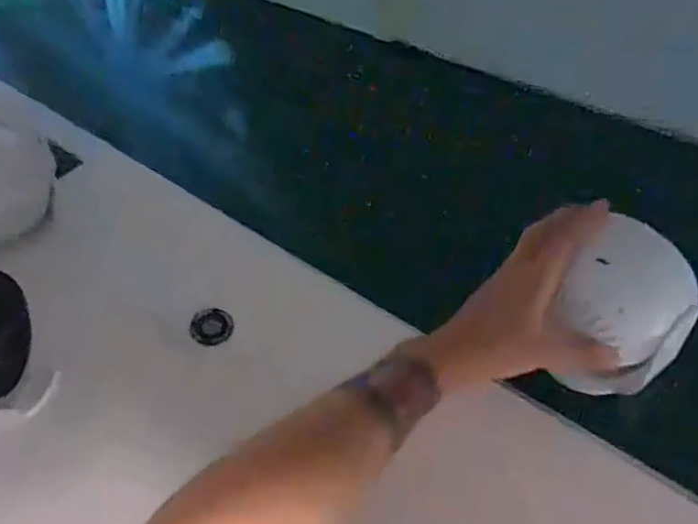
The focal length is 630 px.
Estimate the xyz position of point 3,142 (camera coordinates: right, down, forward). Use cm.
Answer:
(-36.0, -12.3, 65.5)

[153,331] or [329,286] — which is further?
[329,286]

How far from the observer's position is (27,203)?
2.215 feet

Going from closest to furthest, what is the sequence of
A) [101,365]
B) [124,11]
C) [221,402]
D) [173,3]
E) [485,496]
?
[485,496]
[101,365]
[221,402]
[173,3]
[124,11]

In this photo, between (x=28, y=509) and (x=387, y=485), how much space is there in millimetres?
312

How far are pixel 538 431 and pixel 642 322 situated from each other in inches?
4.62

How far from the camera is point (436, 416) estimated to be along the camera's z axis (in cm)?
53.3

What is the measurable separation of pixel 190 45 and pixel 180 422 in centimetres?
92.7

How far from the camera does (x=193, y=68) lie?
4.431ft

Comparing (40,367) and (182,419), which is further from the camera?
(182,419)

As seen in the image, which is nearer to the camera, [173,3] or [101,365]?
[101,365]

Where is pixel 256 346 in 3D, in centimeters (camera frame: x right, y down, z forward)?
(-10.6, 9.8, 70.9)

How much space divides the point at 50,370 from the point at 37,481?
0.320 ft

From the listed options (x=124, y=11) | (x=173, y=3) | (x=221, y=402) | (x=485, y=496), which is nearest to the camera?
(x=485, y=496)

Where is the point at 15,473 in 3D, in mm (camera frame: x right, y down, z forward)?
(-285, 181, 516)

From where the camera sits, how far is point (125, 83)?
1.527m

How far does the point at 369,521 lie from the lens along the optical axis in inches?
20.12

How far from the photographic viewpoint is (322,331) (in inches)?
28.89

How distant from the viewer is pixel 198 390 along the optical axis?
671mm

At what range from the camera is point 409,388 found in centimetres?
39.2

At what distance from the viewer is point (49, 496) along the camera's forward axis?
0.540 metres

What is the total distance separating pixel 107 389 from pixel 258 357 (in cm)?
17.3

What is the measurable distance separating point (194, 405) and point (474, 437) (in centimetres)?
30.7
